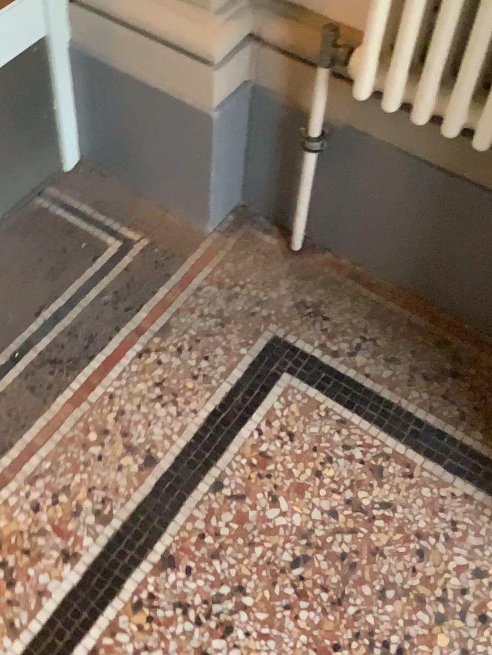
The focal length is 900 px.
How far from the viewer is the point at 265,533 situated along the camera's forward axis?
134 centimetres

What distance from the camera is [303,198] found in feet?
5.22

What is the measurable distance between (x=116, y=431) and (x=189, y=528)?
19cm

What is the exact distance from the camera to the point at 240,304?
5.17ft

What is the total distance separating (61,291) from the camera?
1.57 meters

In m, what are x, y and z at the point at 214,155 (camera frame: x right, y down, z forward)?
(-0.05, -0.30, 1.53)

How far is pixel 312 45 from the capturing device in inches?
53.5

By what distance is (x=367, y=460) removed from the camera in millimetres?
1424

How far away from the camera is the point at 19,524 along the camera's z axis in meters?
1.32

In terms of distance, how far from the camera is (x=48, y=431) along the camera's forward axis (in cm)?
141

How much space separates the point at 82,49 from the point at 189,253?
16.1 inches

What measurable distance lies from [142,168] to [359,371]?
55 cm

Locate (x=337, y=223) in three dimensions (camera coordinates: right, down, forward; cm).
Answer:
(16, -19, 161)

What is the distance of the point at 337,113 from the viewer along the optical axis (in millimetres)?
1432

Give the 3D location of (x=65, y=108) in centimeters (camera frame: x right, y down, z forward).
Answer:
(-33, -40, 161)

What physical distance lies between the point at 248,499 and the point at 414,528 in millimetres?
244
